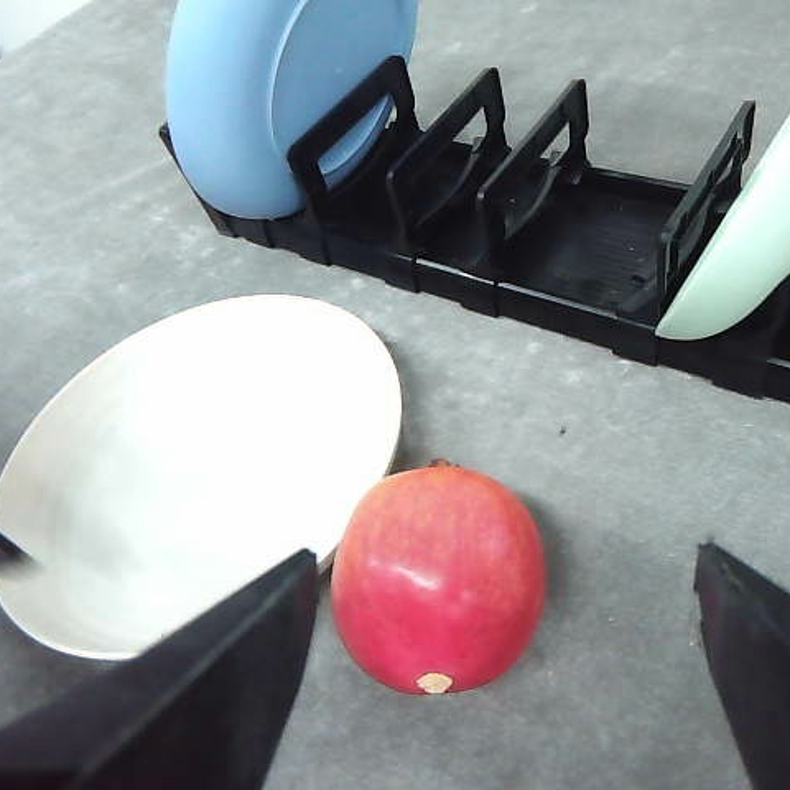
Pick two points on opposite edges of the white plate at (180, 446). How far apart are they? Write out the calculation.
Real size ≈ 19.4 cm
Edge pixels: (19, 548), (395, 372)
Size in pixels = √((395 − 19)² + (548 − 372)²) = 415 px
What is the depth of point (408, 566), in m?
0.24
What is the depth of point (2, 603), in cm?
31.4
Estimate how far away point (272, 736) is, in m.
0.10
